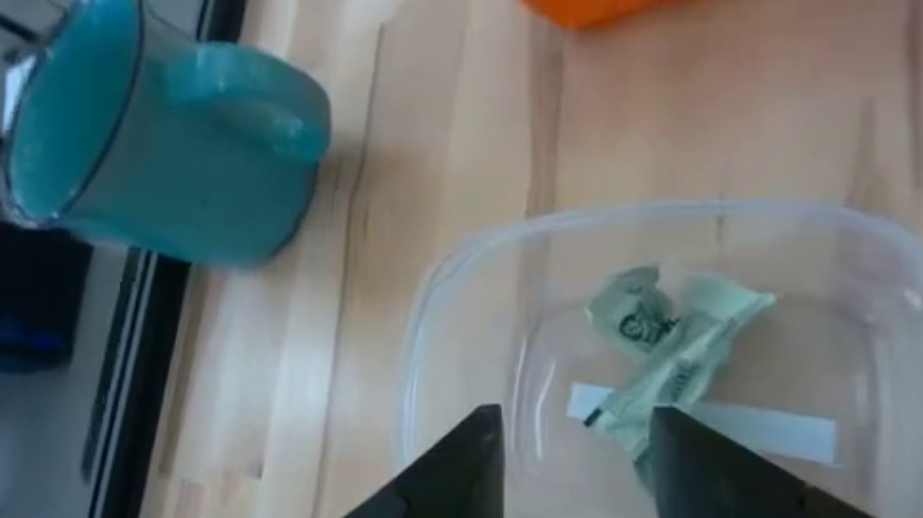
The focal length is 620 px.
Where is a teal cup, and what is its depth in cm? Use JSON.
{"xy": [170, 126], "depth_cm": 24.4}
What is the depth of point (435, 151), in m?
0.274
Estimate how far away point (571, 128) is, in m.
0.238
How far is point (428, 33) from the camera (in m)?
0.293
